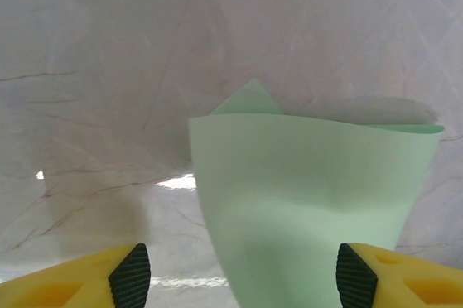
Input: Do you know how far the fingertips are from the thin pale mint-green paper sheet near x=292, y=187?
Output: 2.7 centimeters.
